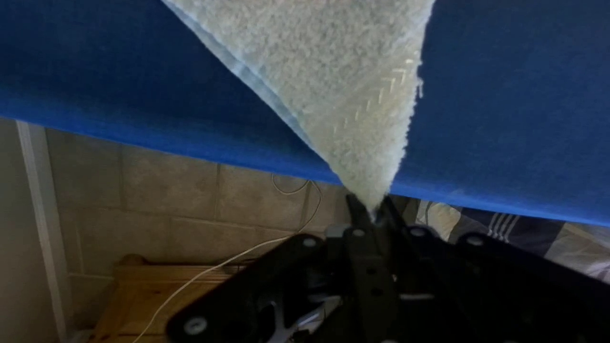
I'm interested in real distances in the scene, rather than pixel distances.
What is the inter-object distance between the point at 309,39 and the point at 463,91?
0.076m

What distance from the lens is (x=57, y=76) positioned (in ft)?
0.458

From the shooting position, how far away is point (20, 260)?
1.060 meters

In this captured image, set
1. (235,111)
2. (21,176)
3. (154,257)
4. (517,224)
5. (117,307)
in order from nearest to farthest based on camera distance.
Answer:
(235,111), (517,224), (21,176), (117,307), (154,257)

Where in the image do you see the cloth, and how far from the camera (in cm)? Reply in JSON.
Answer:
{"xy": [334, 62], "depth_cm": 13.9}

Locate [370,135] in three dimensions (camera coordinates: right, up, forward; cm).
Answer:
(2.6, 1.6, 14.3)

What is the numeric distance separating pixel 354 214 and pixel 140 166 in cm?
114.0

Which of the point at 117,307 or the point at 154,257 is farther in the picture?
the point at 154,257

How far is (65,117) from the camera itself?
145mm

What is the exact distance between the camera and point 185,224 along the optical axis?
1.241 m

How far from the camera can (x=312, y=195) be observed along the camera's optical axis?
1215 mm

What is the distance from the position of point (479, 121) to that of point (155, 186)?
116.9 cm

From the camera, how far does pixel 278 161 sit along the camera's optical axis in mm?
161

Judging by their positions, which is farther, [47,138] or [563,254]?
[47,138]

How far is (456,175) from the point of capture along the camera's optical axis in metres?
0.176

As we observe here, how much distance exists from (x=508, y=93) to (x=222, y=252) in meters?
1.255

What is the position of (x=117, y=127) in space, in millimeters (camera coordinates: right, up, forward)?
(-81, 19, 149)

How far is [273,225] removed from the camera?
125.8 cm
